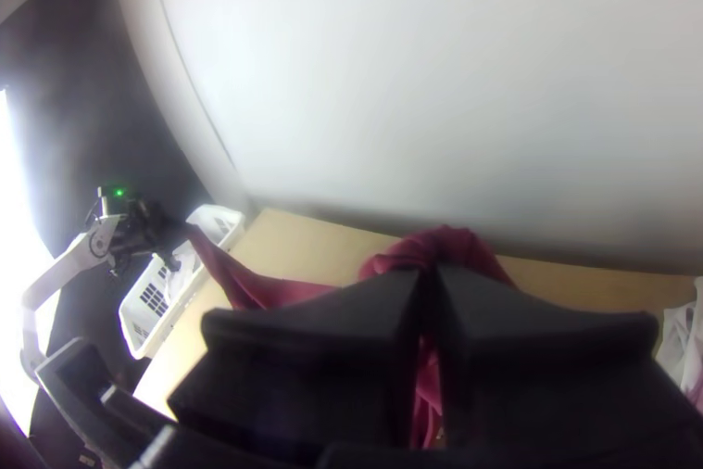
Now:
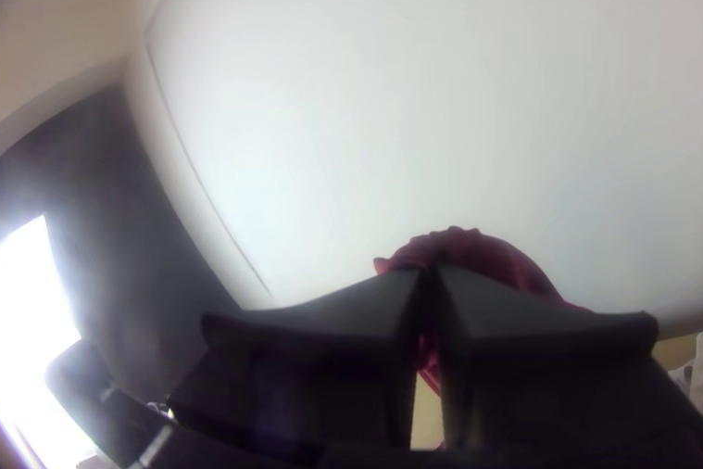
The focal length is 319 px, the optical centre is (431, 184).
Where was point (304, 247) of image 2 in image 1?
[277, 109]
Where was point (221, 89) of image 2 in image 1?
out of view
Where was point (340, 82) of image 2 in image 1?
out of view
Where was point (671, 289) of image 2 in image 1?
[672, 222]
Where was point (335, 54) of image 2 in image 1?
out of view
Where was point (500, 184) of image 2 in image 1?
[521, 49]
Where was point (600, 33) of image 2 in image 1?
out of view
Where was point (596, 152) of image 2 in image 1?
[635, 40]
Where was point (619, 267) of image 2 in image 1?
[628, 179]
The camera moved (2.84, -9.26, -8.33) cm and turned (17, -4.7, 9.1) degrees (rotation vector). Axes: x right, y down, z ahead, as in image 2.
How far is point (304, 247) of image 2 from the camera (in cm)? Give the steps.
Match in image 1: (277, 109)
Lens distortion: too large to triangulate
Estimated depth ≈ 88.3 cm
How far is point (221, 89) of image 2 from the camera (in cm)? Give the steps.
Match in image 1: out of view, so can't triangulate
Estimated depth ≈ 72.0 cm
